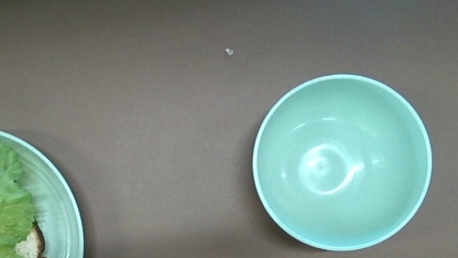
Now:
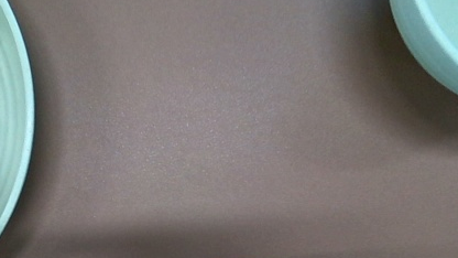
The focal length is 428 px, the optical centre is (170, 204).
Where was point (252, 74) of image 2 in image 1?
[197, 211]
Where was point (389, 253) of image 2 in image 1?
out of view
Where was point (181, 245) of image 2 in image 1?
out of view
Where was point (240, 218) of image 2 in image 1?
out of view
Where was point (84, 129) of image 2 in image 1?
[107, 242]
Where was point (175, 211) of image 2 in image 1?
out of view
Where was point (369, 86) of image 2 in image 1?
[259, 216]
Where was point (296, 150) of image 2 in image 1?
[221, 251]
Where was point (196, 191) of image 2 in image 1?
out of view
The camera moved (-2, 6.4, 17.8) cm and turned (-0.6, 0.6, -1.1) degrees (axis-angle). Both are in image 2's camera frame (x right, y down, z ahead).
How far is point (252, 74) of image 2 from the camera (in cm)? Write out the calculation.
Match in image 1: (197, 211)
Lens distortion: small
With the camera's turn undone = (197, 211) rotated by (0.6, -0.6, 1.1) degrees = (192, 207)
Shift in y = 207 - 74 = 133 px
Pixels from centre = 207 - 204 = 3 px
Depth = (focal length × move down - pixels from centre × move ahead) / shift = (428 × 6.4 - 3 × 17.8) / 133 = (2739.2 - 53.4) / 133 = 2685.8 / 133 = 20.2 cm
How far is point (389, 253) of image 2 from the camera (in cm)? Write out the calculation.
Match in image 1: out of view, so can't triangulate
Estimated depth ≈ 20.5 cm
